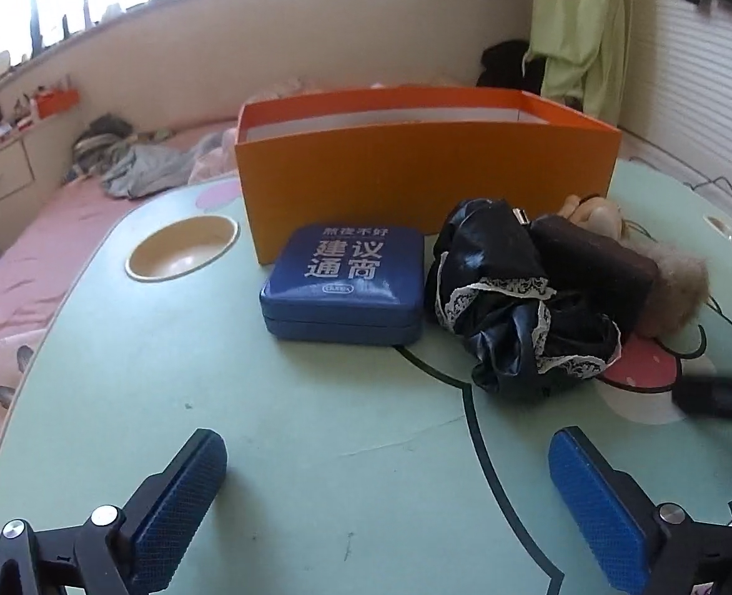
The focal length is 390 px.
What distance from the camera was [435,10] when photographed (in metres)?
1.104

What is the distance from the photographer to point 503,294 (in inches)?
4.61

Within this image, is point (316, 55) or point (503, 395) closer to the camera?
point (503, 395)

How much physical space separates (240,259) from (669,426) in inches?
8.59

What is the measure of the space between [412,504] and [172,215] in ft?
0.862

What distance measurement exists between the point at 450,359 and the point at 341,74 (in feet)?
4.567

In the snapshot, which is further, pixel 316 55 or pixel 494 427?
pixel 316 55

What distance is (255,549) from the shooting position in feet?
0.285

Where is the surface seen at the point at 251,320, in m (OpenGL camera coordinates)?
(-0.050, -0.010, -0.164)

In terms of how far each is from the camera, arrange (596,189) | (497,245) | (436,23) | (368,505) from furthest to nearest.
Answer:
(436,23) > (596,189) > (497,245) > (368,505)

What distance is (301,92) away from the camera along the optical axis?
3.686 feet

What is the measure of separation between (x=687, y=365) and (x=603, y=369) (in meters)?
0.066

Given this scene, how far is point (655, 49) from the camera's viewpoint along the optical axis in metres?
0.632

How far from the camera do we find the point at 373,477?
0.104 meters

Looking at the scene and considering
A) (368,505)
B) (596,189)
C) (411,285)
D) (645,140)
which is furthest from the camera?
(645,140)

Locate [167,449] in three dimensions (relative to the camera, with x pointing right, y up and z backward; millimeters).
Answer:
(-69, -51, -112)

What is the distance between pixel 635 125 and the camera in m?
0.813

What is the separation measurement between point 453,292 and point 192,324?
11.5cm

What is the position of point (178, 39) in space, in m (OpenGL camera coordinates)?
(-0.692, 0.949, -1.052)

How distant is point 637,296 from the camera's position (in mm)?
121

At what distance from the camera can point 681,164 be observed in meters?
0.684

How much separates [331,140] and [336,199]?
0.100ft

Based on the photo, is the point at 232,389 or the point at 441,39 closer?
the point at 232,389
